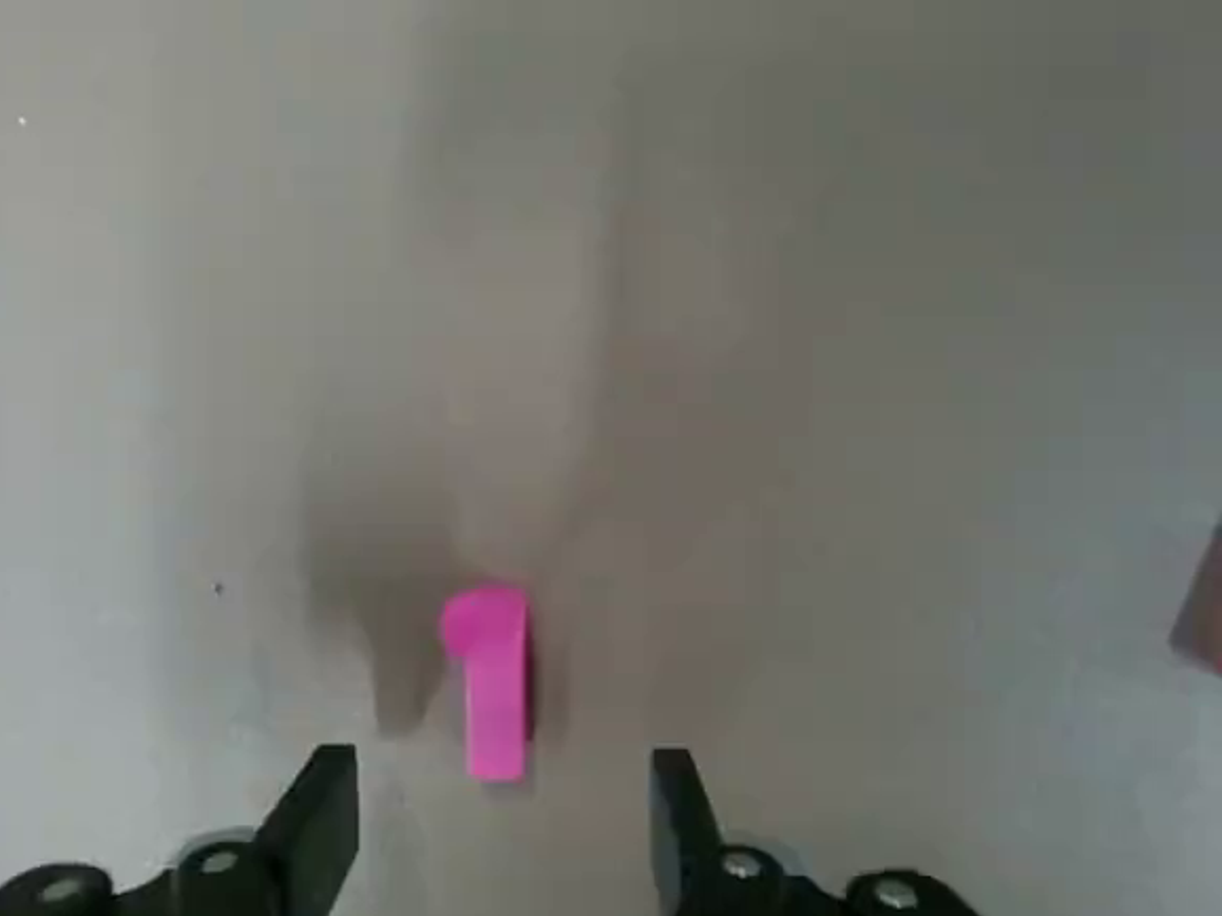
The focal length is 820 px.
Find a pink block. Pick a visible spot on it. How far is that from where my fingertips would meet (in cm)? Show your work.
Where the fingertips would meet: at (507, 782), depth ≈ 15.6 cm
Pink block: at (484, 625), depth ≈ 15.9 cm
Ahead = object depth - fingertip depth = 15.9 - 15.6 = 0.3 cm
Right of the fingertips ≈ -0.5 cm
Down from the fingertips ≈ -2.9 cm
Distance = √(ahead² + right² + down²) = √(0.3² + (-0.5)² + (-2.9)²) = 3.0 cm
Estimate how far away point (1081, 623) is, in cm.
16.6
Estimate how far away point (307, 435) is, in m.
0.161
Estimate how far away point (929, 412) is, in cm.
15.8
